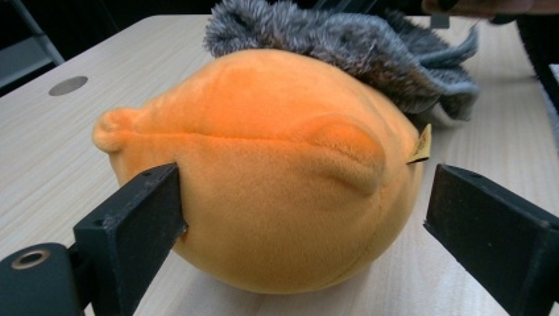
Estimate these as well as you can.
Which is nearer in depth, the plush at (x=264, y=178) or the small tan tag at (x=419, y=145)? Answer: Of the plush at (x=264, y=178) and the small tan tag at (x=419, y=145), the camera is closer to the plush.
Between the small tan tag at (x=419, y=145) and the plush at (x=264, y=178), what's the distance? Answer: The straight-line distance between the small tan tag at (x=419, y=145) and the plush at (x=264, y=178) is 2.3 inches.
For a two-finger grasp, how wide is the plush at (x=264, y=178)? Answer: To grasp the plush at (x=264, y=178), the gripper must open about 3.7 inches.
